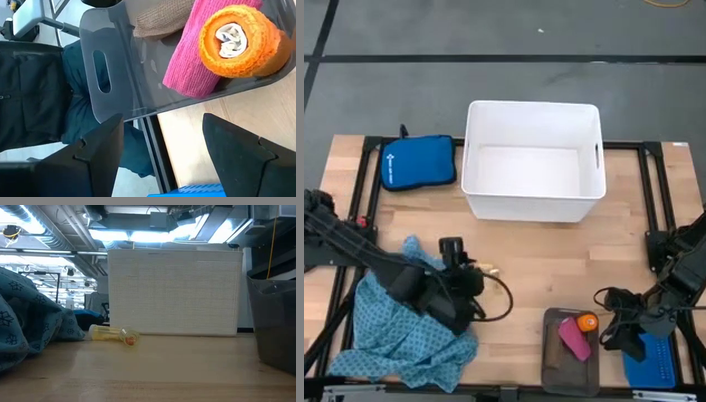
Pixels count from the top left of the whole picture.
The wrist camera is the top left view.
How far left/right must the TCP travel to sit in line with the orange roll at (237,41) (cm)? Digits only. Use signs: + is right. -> +3.5
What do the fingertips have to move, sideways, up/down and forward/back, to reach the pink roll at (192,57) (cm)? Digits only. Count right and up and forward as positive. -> (+2.7, +2.3, +6.5)
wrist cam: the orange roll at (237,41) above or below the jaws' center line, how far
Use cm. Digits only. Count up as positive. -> +4.4
